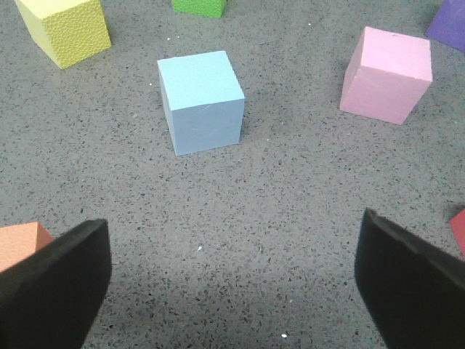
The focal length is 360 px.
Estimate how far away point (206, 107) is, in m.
0.278
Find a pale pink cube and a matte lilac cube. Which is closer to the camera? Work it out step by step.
Pale pink cube: at (388, 76), depth ≈ 31.6 cm
Matte lilac cube: at (446, 29), depth ≈ 42.6 cm
Depths: 31.6 < 42.6
Closer to the camera: pale pink cube
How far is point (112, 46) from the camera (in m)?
0.398
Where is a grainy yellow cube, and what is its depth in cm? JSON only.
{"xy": [68, 28], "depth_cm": 34.8}
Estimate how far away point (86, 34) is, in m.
0.365
